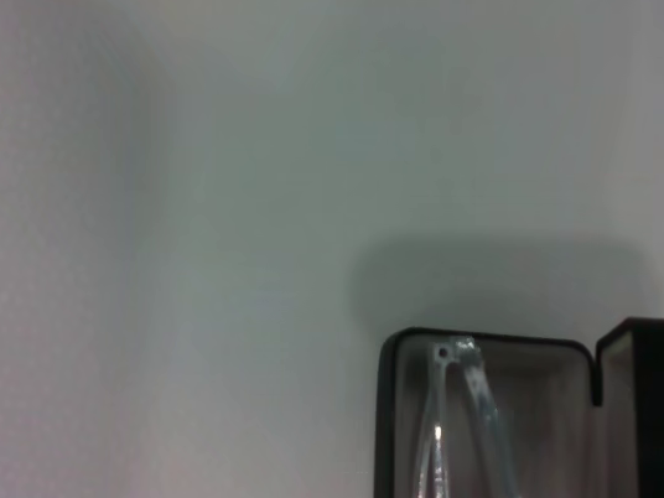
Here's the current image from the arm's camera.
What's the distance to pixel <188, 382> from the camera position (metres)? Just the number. 0.225
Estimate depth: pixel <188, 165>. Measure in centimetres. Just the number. 23.5
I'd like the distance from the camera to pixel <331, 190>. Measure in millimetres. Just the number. 243
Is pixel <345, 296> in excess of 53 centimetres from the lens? No.
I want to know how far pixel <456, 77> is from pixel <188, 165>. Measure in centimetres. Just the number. 9.7
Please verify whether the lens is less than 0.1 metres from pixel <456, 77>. No.
